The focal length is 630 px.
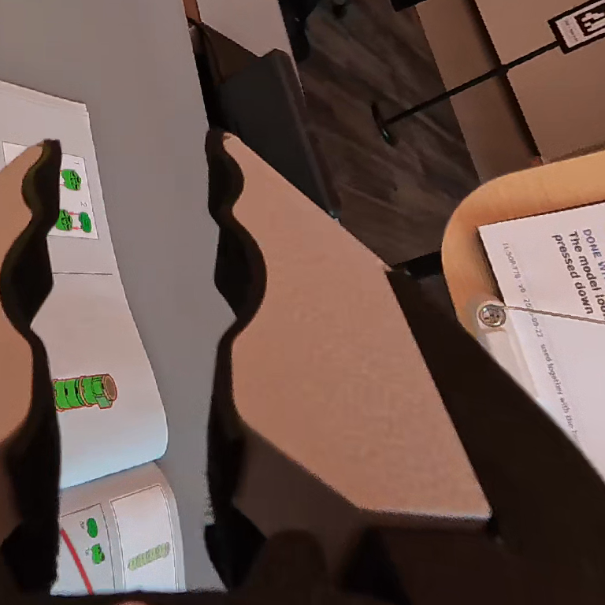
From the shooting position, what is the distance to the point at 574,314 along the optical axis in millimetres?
358

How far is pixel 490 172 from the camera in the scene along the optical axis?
200.56 inches

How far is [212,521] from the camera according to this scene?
1.119ft

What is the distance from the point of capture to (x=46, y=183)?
0.115m

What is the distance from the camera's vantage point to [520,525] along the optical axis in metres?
0.074

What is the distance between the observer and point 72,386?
0.266 metres
